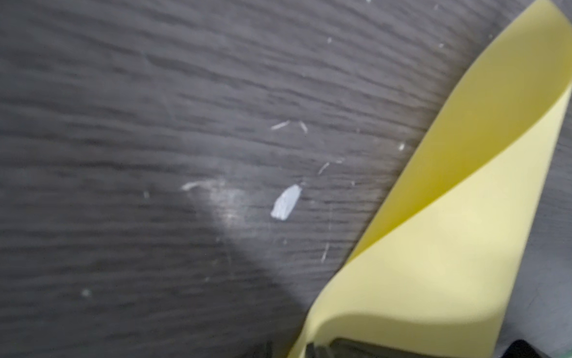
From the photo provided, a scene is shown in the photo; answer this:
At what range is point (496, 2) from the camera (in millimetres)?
96

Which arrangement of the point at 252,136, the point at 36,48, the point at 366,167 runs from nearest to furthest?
the point at 36,48
the point at 252,136
the point at 366,167

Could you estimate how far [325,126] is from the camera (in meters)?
0.079

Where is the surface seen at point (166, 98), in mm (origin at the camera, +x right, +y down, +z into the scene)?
(-22, -14, 59)

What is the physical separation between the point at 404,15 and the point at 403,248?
5.8 centimetres

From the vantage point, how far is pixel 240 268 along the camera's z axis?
79mm

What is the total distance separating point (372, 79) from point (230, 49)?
37 millimetres

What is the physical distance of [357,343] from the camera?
0.096m

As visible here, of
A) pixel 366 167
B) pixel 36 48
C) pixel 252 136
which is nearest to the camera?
pixel 36 48

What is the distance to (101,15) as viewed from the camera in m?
0.051

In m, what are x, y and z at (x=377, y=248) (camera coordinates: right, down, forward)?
(0.026, 0.019, 0.094)

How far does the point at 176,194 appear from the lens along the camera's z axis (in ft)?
0.214

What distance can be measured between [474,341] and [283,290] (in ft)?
0.230

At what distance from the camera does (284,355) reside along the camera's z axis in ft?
0.320

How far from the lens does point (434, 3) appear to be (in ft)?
0.277

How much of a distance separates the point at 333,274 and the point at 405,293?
0.075ft

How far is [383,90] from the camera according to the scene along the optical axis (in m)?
0.085

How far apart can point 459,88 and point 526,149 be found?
0.078ft

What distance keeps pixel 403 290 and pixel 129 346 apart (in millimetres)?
75

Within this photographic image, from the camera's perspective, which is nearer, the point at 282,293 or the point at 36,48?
the point at 36,48

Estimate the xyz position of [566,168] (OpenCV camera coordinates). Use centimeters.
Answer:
(13.4, -0.5, 15.9)

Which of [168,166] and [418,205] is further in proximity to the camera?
[418,205]

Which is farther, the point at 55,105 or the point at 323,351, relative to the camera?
the point at 323,351
